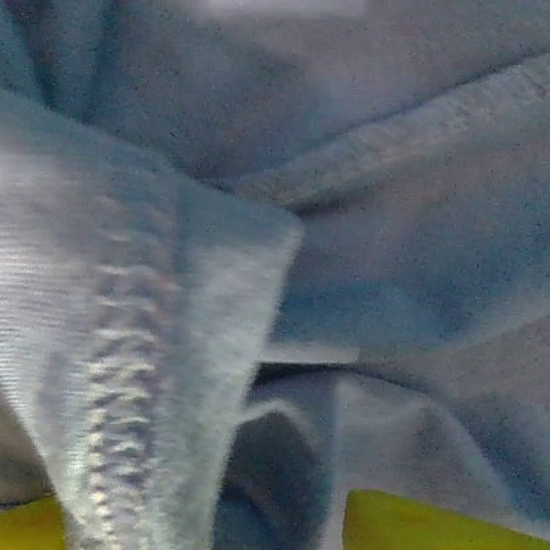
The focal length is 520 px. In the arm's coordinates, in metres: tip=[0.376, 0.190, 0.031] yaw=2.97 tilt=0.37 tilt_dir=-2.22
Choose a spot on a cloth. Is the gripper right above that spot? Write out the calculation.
Cloth: pixel (36, 308)
Spot straight below the gripper: (217, 503)
Error right in the picture ≈ -0.027 m
Error up in the picture ≈ 0.040 m
Picture right, in the arm's axes = (cos(yaw), sin(yaw)) = (cos(2.97), sin(2.97)) = (-0.985, 0.171)
Picture up, in the arm's axes = (-sin(yaw), cos(yaw)) = (-0.171, -0.985)
Move = error right × picture right + error up × picture up = -0.027 × (-0.985, 0.171) + 0.040 × (-0.171, -0.985) = (0.020, -0.044) m
Target = tip + move = (0.376, 0.190) + (0.020, -0.044) = (0.396, 0.146) m
Length of the move = √(0.020² + (-0.044)²) = 0.048 m
Lined up (within 0.02 m)? 0.048 ≥ 0.02, so no
